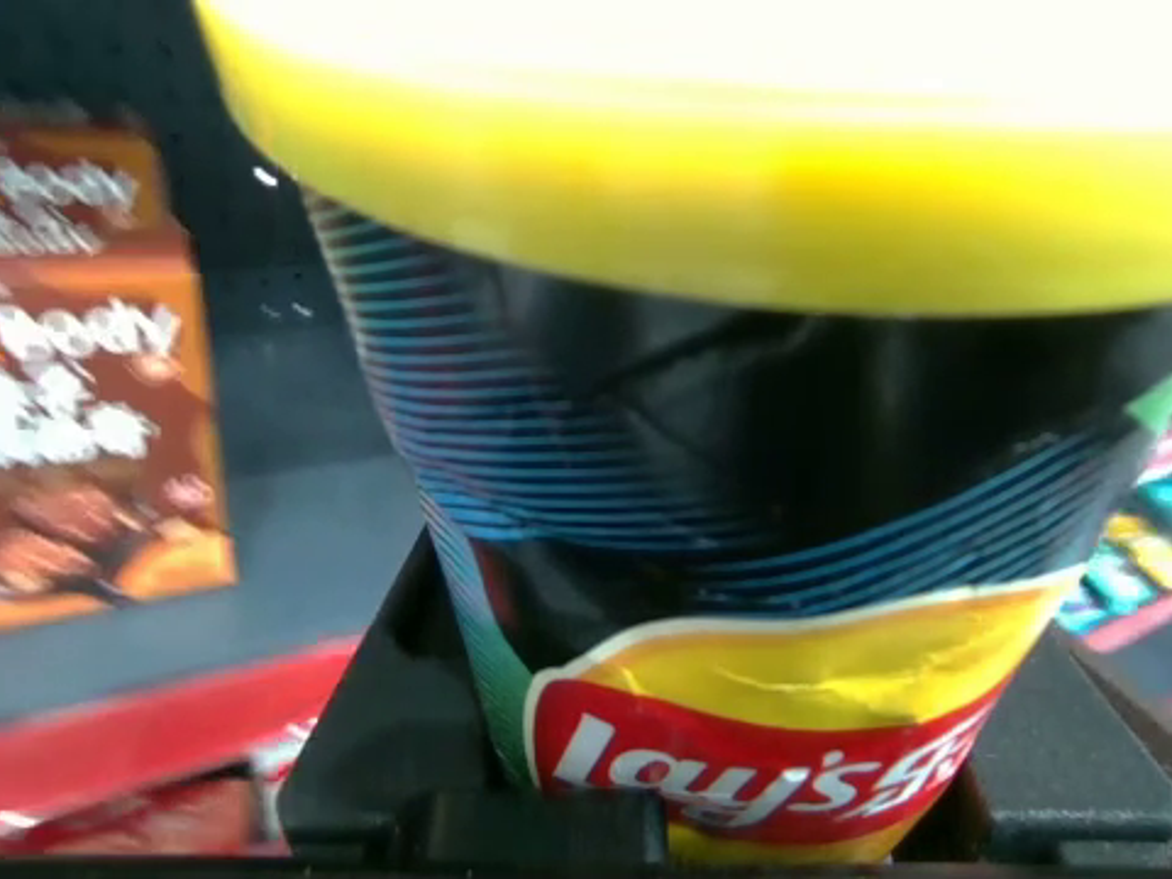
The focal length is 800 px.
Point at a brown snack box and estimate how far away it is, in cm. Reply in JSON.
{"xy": [35, 472], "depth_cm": 30.8}
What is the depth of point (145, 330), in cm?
29.5
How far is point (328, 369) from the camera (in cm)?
52.9
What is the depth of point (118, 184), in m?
0.391
